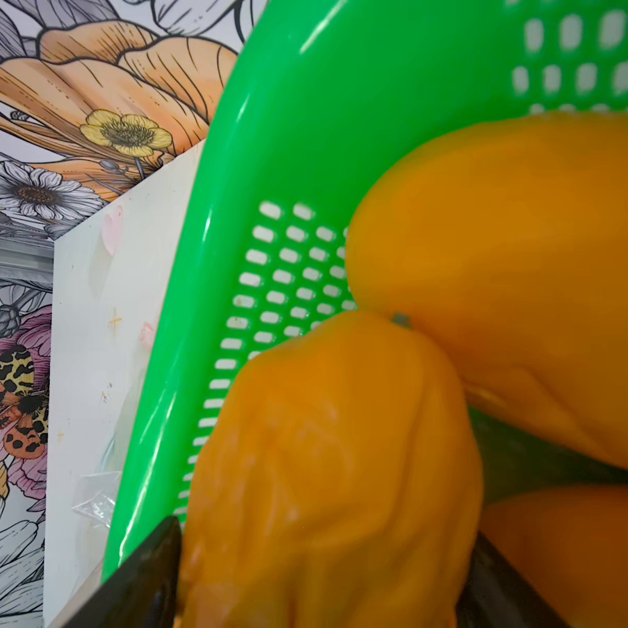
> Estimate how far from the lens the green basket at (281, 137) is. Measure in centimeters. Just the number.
10.8
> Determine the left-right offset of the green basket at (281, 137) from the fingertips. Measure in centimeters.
left 1.1
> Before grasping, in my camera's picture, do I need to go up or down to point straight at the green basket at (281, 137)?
up
